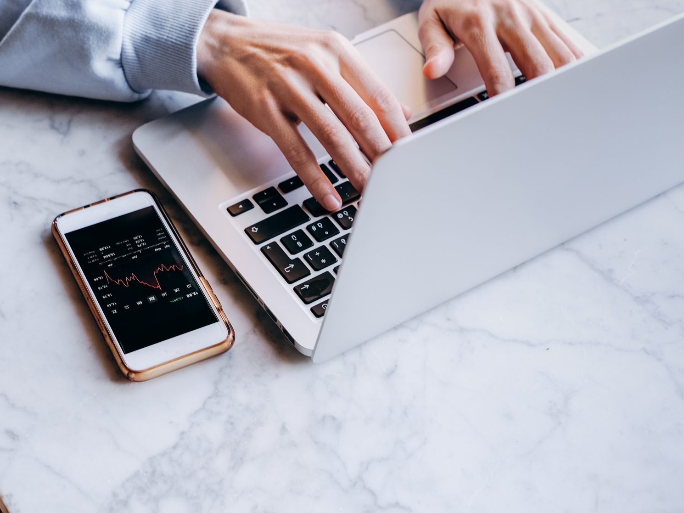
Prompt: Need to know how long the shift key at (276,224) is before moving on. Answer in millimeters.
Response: Approx. 39 millimeters.

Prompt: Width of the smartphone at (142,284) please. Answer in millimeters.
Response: Approx. 72 millimeters.

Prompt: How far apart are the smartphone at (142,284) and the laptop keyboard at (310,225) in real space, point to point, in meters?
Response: Approx. 0.116 meters.

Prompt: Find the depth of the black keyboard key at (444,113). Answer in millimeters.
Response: Approx. 774 millimeters.

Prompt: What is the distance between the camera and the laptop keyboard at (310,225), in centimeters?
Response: Approx. 69.2 centimeters.

